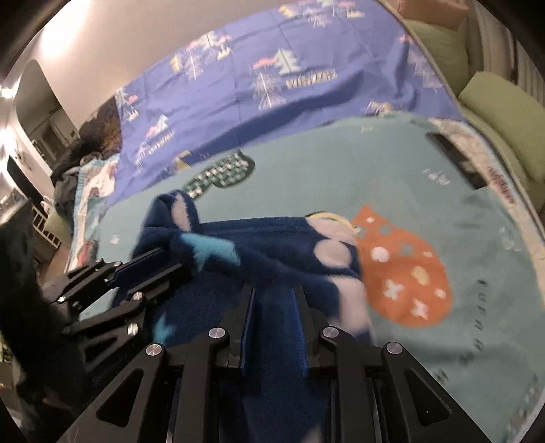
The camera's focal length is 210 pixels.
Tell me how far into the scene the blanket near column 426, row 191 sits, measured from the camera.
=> 210 mm
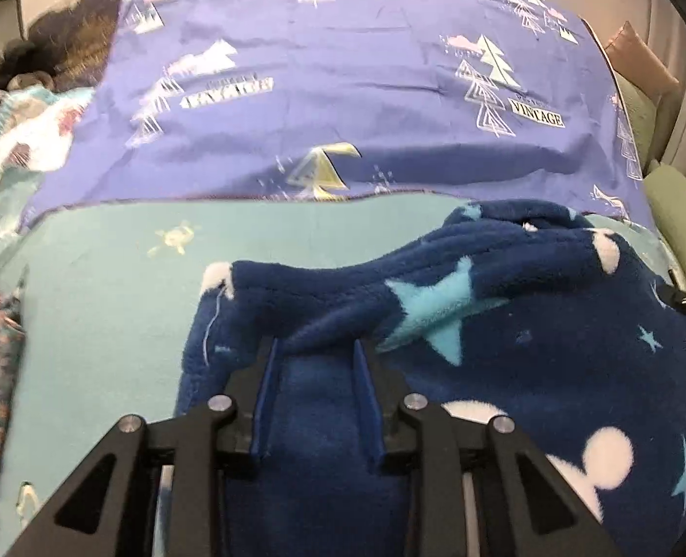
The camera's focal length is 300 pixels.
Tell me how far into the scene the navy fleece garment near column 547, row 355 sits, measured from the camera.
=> 107 mm
